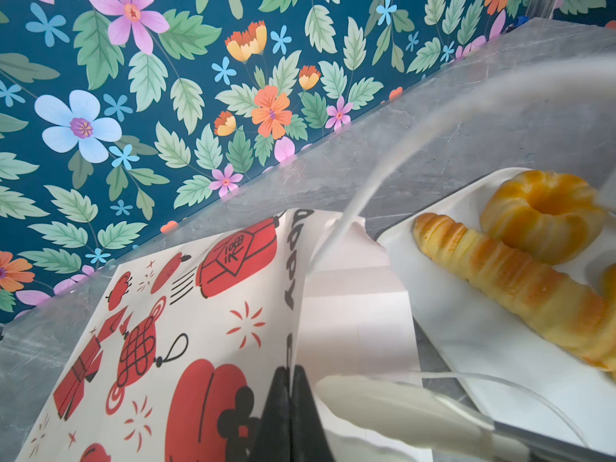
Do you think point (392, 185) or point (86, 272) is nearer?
point (392, 185)

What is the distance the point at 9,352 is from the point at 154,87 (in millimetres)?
434

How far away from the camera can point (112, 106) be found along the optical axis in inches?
12.95

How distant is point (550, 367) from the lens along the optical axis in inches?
8.70

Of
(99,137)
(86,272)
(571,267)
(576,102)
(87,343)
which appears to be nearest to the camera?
(87,343)

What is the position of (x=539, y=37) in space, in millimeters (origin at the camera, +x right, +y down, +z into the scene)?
(421, -329, 499)

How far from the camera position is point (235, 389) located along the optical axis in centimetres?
10.9

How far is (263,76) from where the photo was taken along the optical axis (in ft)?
1.31

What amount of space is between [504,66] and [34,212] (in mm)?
791

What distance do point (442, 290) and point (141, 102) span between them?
0.43m

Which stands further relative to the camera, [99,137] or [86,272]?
[86,272]

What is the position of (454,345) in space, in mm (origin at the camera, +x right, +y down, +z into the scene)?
(135, 99, 245)

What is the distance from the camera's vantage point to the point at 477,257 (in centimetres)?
25.9

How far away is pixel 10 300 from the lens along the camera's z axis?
1.331ft

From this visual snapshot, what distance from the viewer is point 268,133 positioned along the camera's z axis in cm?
45.3

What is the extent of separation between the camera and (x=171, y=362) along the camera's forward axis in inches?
5.27

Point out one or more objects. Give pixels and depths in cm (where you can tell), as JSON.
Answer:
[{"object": "fluted golden ring", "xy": [541, 216]}, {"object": "long ribbed roll", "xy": [529, 295], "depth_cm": 23.1}]

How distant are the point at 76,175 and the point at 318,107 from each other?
0.40m
